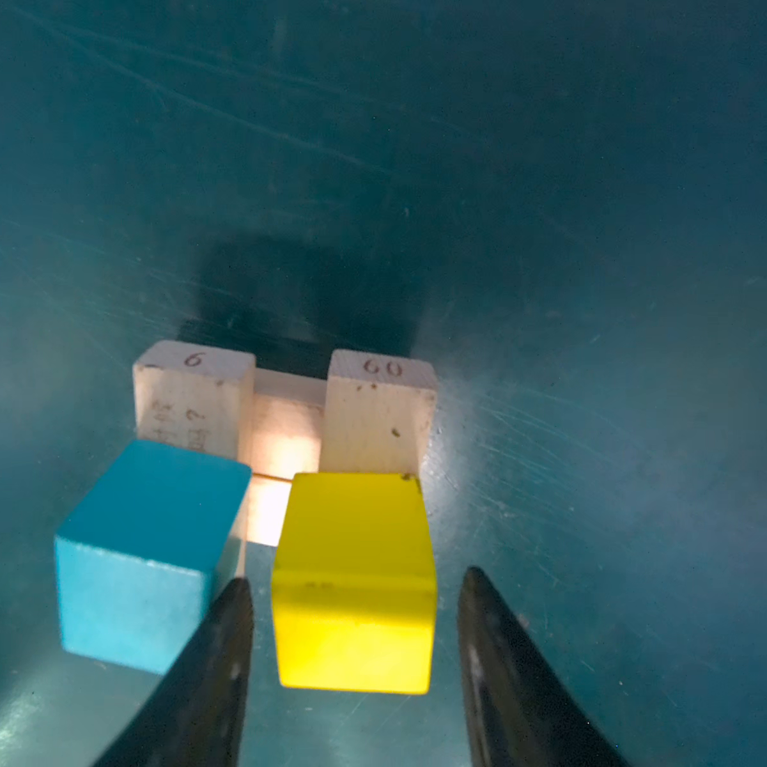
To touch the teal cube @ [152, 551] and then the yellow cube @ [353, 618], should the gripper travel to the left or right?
Right.
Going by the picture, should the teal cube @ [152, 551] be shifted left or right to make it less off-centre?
Right.
